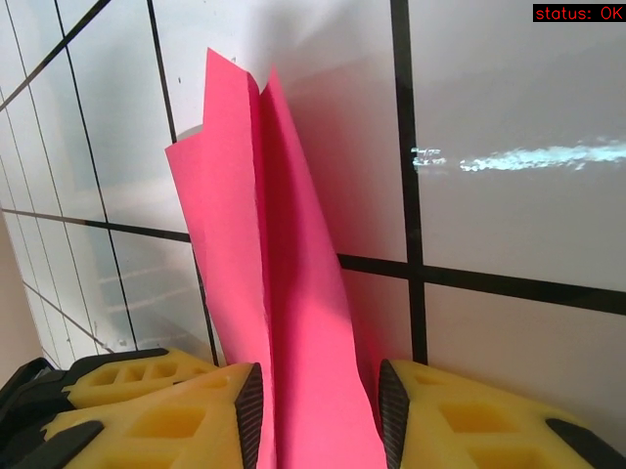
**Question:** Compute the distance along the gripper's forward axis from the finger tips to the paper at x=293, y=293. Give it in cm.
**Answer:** I'd say 2.1 centimeters.

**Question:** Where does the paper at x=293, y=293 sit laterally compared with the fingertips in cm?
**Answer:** Just about 0.7 centimeters to the left.

